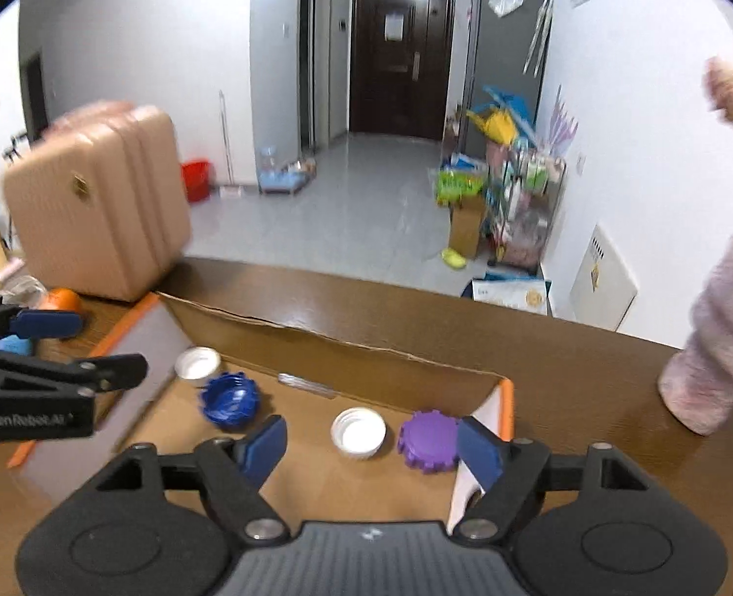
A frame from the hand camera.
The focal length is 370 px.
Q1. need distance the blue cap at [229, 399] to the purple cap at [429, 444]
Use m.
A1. approximately 0.17 meters

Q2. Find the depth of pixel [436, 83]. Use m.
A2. approximately 3.77 meters

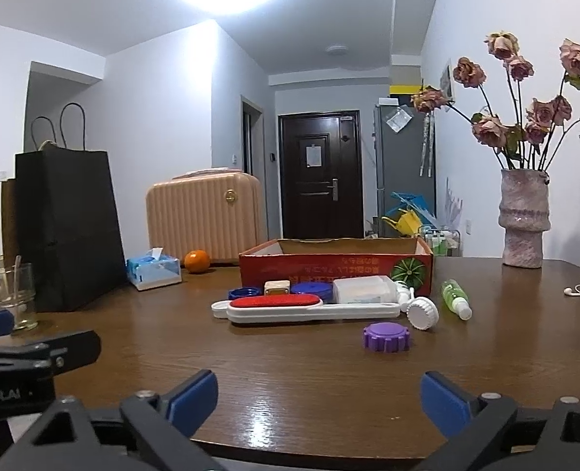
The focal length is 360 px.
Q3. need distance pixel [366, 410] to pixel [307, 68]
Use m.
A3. approximately 5.07 meters

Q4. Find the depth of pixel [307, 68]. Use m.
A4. approximately 4.67 meters

